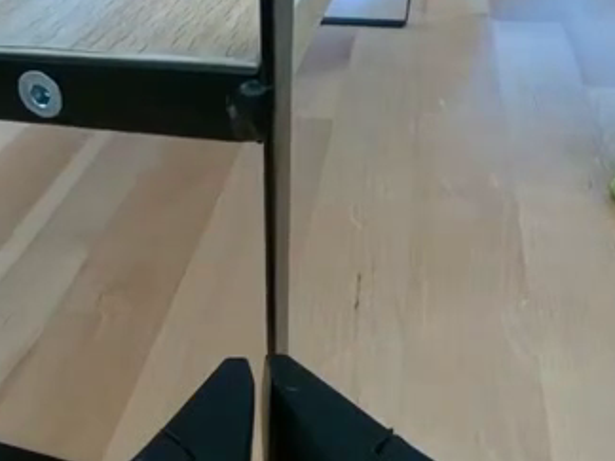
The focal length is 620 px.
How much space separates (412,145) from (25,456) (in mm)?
252

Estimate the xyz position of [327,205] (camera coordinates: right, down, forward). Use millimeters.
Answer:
(8, -12, 307)

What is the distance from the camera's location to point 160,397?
21.3cm

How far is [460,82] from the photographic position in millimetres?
411

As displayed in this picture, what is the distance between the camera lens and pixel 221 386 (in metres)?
0.086

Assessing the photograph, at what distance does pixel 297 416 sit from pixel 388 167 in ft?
0.867

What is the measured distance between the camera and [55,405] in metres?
0.209

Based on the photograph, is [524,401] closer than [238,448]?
No

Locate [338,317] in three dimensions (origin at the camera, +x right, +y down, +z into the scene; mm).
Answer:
(12, 35, 248)

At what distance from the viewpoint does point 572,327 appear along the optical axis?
24.9 centimetres

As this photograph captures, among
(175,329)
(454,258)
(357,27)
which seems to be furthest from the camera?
(357,27)

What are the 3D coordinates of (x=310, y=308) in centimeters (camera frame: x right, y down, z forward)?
(0.1, 3.2, 25.2)

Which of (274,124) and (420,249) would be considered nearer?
(274,124)

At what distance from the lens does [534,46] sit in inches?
17.68

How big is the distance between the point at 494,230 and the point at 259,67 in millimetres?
222

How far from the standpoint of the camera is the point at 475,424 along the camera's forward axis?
0.697 ft

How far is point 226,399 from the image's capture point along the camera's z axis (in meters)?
0.081

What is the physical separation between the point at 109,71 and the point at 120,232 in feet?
0.661

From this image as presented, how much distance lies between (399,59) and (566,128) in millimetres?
122

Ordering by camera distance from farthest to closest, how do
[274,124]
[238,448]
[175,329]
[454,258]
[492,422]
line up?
[454,258] → [175,329] → [492,422] → [274,124] → [238,448]

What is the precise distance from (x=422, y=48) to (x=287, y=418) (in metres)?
0.407

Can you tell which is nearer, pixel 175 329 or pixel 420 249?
pixel 175 329

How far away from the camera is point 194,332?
9.42 inches
